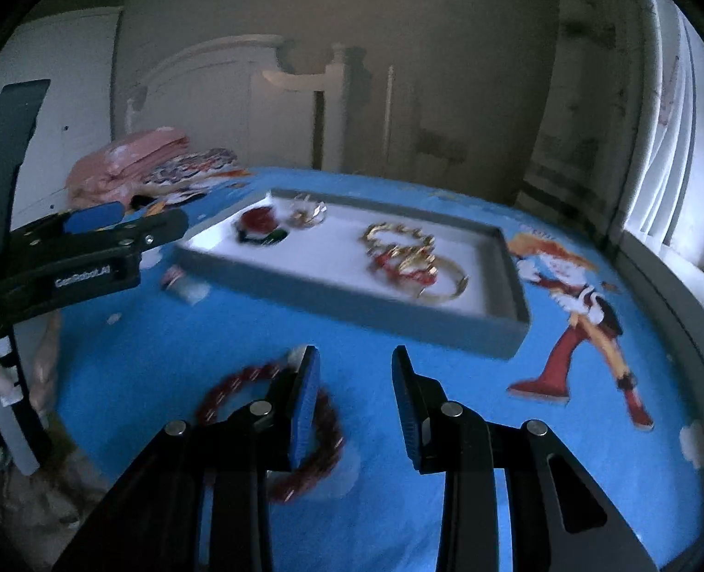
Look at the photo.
**Question:** How far off is point (415, 103) from whoever took this picture?
(A) 43.2 cm (B) 81.0 cm (C) 284.7 cm (D) 151.9 cm
**Answer:** B

**Question:** Work out whether point (425, 100) or point (319, 187) is the more distant one.
(A) point (425, 100) (B) point (319, 187)
**Answer:** A

**Question:** For point (552, 368) and point (426, 154), which is farther from the camera?
(A) point (426, 154) (B) point (552, 368)
**Answer:** A

**Question:** Estimate the camera's range to point (508, 236).
(A) 209.2 cm (B) 35.8 cm (C) 116.2 cm (D) 64.5 cm
**Answer:** B

**Question:** Please report the distance between the lens and point (264, 73).
(A) 86.8 cm (B) 128.0 cm
**Answer:** A

**Question:** Could you tell me how far apart point (552, 368) and point (415, 103) really are?
(A) 224.8 cm (B) 145.8 cm (C) 94.5 cm
**Answer:** C

